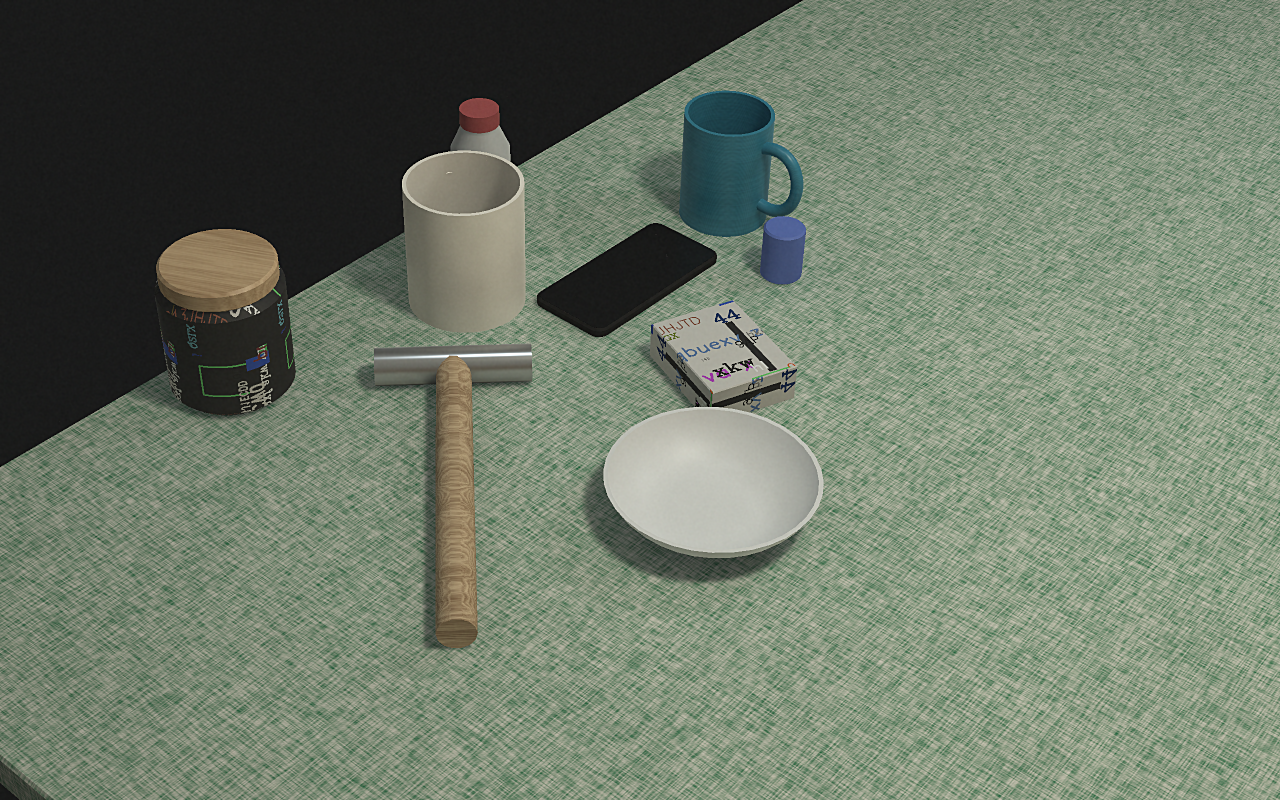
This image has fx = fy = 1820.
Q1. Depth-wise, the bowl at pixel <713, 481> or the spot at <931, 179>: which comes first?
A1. the bowl at pixel <713, 481>

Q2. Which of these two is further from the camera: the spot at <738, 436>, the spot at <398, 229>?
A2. the spot at <398, 229>

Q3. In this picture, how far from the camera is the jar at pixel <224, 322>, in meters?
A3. 1.20 m

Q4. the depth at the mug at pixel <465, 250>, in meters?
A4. 1.29 m

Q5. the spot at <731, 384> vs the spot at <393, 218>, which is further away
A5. the spot at <393, 218>

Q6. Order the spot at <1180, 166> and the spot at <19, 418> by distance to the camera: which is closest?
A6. the spot at <1180, 166>

